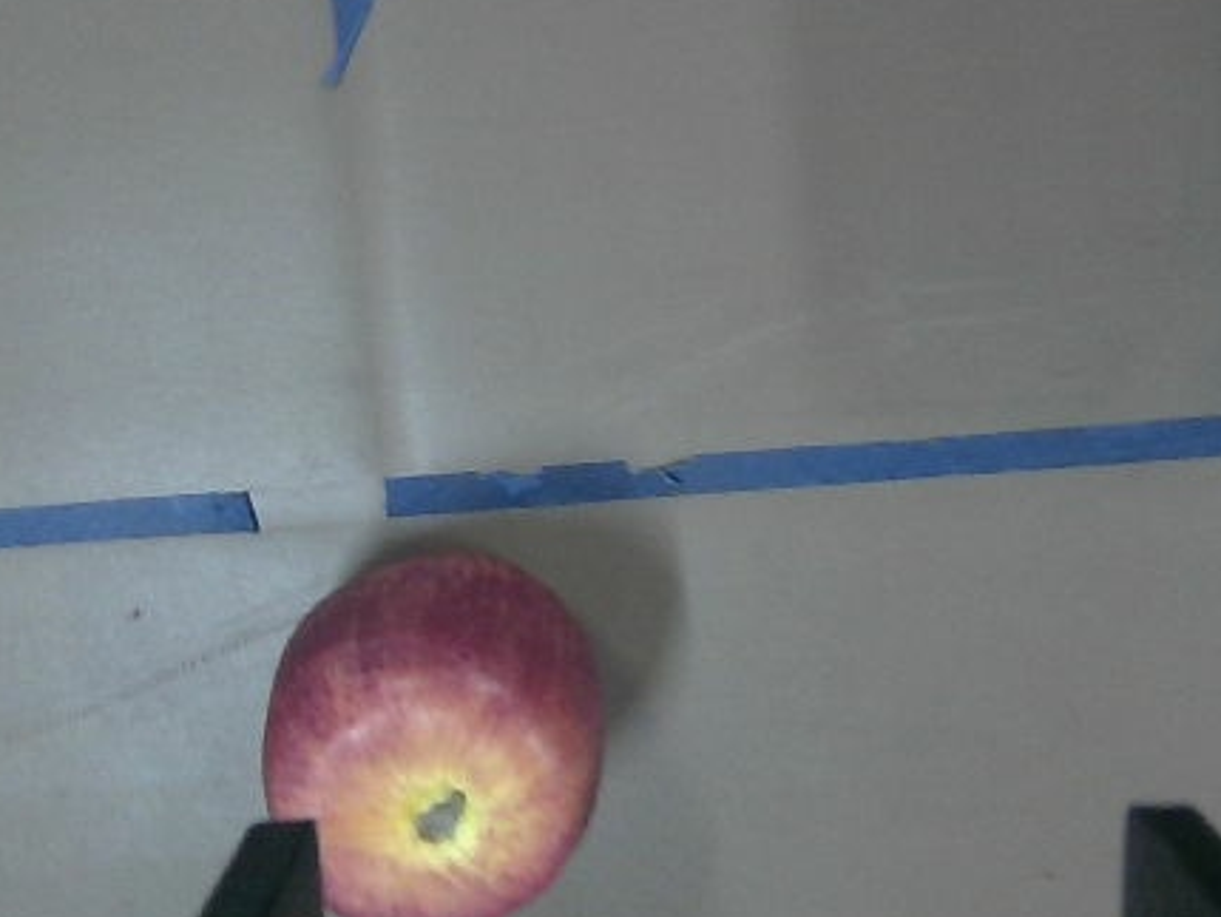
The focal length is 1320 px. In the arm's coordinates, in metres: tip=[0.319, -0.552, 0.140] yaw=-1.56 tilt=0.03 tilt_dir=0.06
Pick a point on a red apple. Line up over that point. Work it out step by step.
Red apple: at (435, 708)
Where the gripper would land: (668, 551)
Error right in the image ≈ -0.050 m
Error up in the image ≈ -0.021 m
Image right, in the arm's axes = (cos(yaw), sin(yaw)) = (cos(-1.56), sin(-1.56)) = (0.011, -1.000)
Image up, in the arm's axes = (-sin(yaw), cos(yaw)) = (1.000, 0.011)
Move = error right × image right + error up × image up = -0.050 × (0.011, -1.000) + (-0.021) × (1.000, 0.011) = (-0.022, 0.050) m
Target = tip + move = (0.319, -0.552) + (-0.022, 0.050) = (0.297, -0.502) m
Length of the move = √((-0.022)² + 0.050²) = 0.055 m
Lined up to begin with (within 0.02 m)? 0.055 ≥ 0.02, so no
